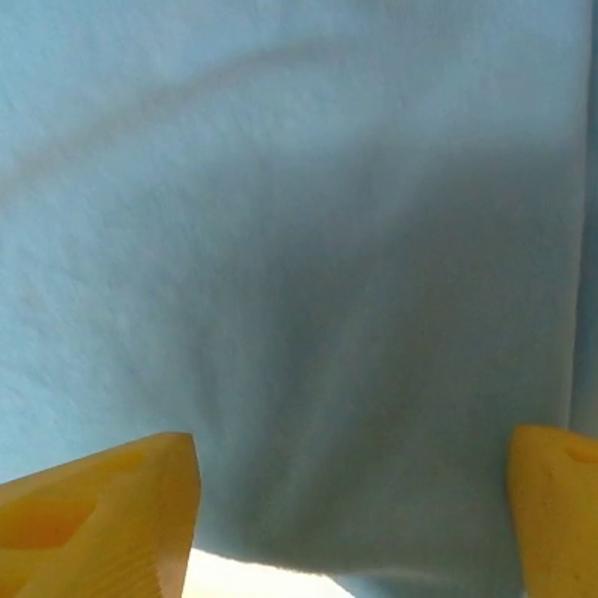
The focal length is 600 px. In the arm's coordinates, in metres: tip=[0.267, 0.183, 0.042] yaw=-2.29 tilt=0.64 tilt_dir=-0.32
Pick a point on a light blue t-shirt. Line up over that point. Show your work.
Light blue t-shirt: pixel (309, 174)
Where the gripper would land: (366, 447)
Gap right in the picture ≈ -0.007 m
Gap up in the picture ≈ 0.047 m
Picture right, in the arm's axes = (cos(yaw), sin(yaw)) = (cos(-2.29), sin(-2.29)) = (-0.659, -0.752)
Picture up, in the arm's axes = (-sin(yaw), cos(yaw)) = (0.752, -0.659)
Move = gap right × picture right + gap up × picture up = -0.007 × (-0.659, -0.752) + 0.047 × (0.752, -0.659) = (0.040, -0.026) m
Goal = tip + move = (0.267, 0.183) + (0.040, -0.026) = (0.307, 0.157) m
Distance to move = √(0.040² + (-0.026)²) = 0.048 m
Already lined up (within 0.02 m)? 0.048 ≥ 0.02, so no
